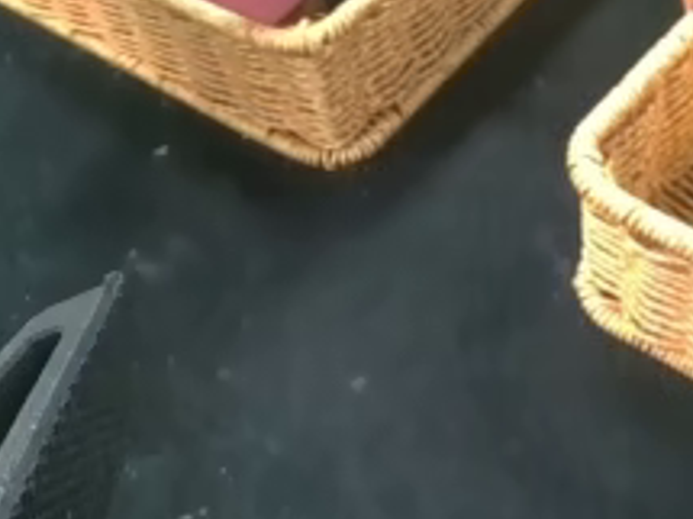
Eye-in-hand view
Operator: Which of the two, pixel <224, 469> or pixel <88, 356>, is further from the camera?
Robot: pixel <224, 469>
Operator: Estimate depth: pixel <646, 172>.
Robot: 36.7 cm
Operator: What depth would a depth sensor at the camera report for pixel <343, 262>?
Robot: 40.9 cm
